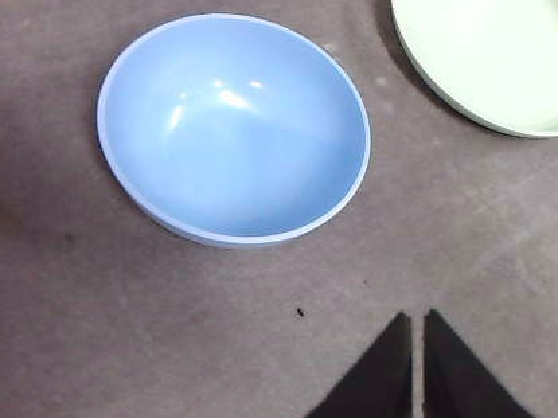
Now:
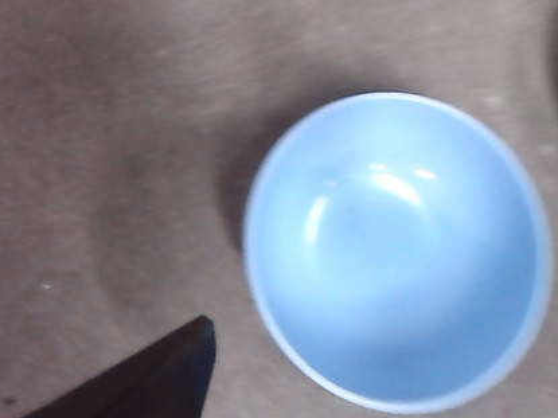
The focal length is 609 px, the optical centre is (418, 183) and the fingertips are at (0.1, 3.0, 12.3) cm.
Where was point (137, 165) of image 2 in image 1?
[8, 109]
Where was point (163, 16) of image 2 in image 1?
out of view
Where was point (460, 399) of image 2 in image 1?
[292, 235]
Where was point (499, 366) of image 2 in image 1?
[325, 217]
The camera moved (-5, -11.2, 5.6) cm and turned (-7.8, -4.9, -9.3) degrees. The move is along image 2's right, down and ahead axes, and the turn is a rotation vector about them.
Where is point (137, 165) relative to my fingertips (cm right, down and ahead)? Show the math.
Match in image 1: (8, 109)
Lens distortion: small
Corrected for the turn = (8, 109) rotated by (7.8, 4.9, 9.3) degrees = (91, -31)
Shift in y = -31 − 165 = -196 px
Pixels from centre = -31 − 183 = -214 px
Depth = (focal length × move down − pixels from centre × move ahead) / shift = (609 × (-11.2) − (-214) × 5.6) / (-196) = (-6820.8 − (-1198.4)) / (-196) = -5622.4 / (-196) = 28.7 cm
Right of the camera ≈ -13.1 cm
Down from the camera ≈ -0.8 cm
Offset = (right, down, depth) − fingertips = (-13.1, -0.8, 28.7) − (0.1, 3.0, 12.3) = (-13.2, -3.8, 16.4) cm
Between the fingers? no
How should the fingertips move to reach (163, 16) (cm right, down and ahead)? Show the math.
Match in image 1: out of view, so can't triangulate
Estimated depth ≈ 30.6 cm
Right of the camera = (x − centre x) × depth / focal length = (163 − 418) × 30.6 / 609 = -12.8 cm
Down from the camera = (y − centre y) × depth / focal length = (16 − 183) × 30.6 / 609 = -8.4 cm
Offset = (right, down, depth) − fingertips = (-12.8, -8.4, 30.6) − (0.1, 3.0, 12.3) = (-12.9, -11.4, 18.3) cm
Between the fingers? no
